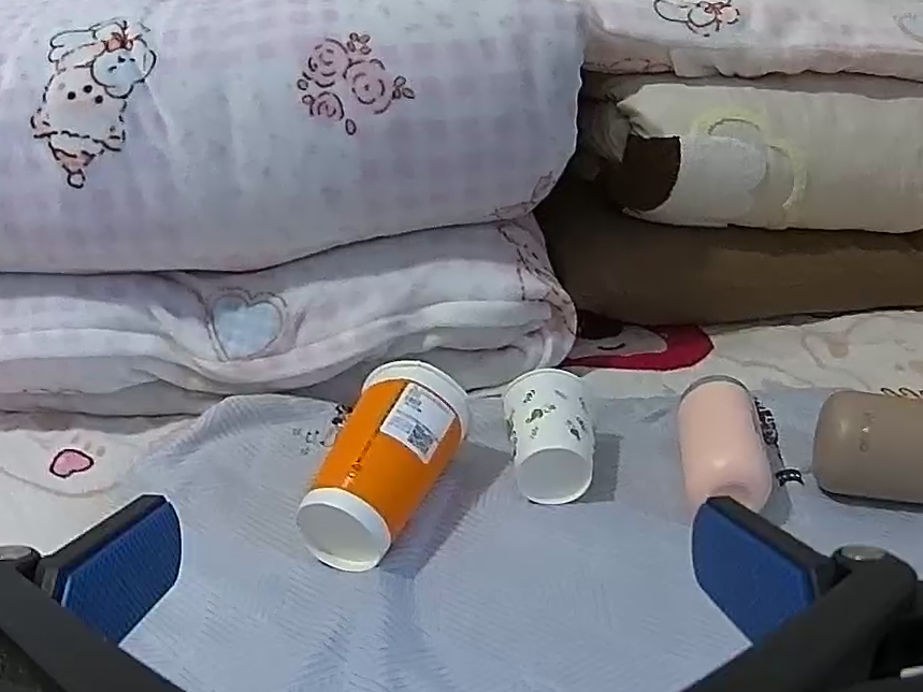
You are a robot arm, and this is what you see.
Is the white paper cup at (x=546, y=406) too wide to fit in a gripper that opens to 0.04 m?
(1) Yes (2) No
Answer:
(1)
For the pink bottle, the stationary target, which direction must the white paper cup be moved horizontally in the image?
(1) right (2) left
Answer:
(1)
